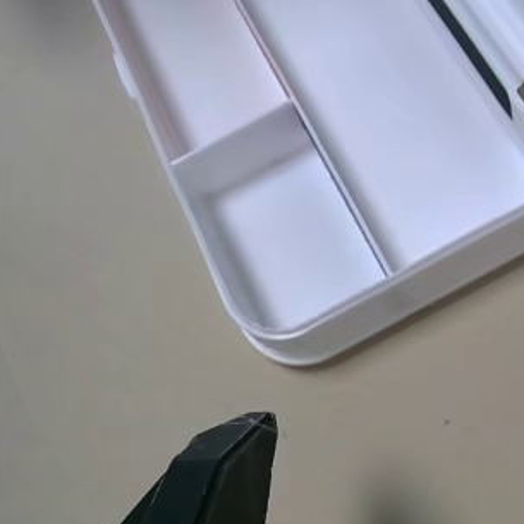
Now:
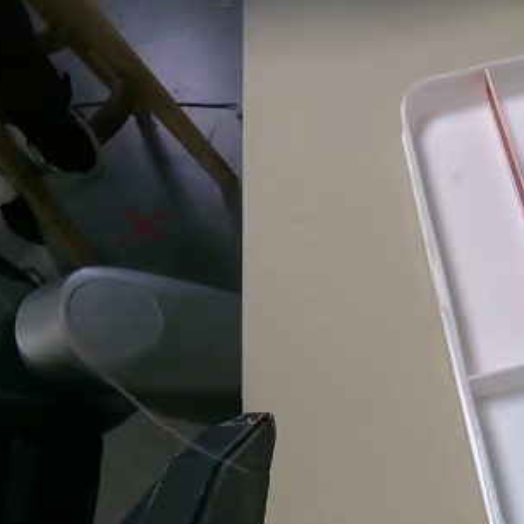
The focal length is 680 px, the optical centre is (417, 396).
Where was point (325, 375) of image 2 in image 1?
[28, 225]
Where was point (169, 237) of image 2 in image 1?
hidden
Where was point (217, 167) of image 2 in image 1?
hidden
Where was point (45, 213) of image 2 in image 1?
out of view
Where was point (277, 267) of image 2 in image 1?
out of view
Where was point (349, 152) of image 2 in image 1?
out of view
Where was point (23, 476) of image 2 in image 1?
out of view
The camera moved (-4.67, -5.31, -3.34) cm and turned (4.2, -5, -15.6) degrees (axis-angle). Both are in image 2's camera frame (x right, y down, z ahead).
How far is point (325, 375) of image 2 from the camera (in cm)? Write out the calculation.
Match in image 1: (28, 225)
Lens distortion: small
With the camera's turn undone = (28, 225) rotated by (-4.2, 5, 15.6) degrees = (158, 198)
Parallax in y = 198 − 375 = -177 px
Pixels from centre = 198 − 396 = -198 px
Depth = (focal length × move down − pixels from centre × move ahead) ÷ parallax = (680 × (-5.31) − (-198) × (-3.34)) ÷ (-177) = (-3610.8 − 661.32) ÷ (-177) = -4272.12 ÷ (-177) = 24.1 cm
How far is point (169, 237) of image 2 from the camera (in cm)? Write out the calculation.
Match in image 1: hidden, so can't triangulate
Estimated depth ≈ 127.7 cm
